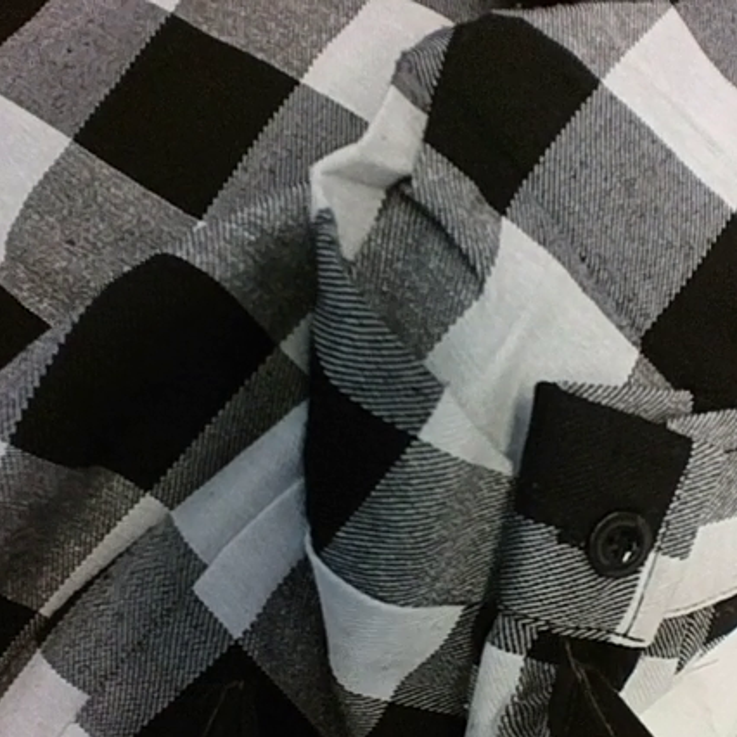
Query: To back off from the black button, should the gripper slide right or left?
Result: left
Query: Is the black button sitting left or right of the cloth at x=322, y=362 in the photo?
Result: right
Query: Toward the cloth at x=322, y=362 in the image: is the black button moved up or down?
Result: up
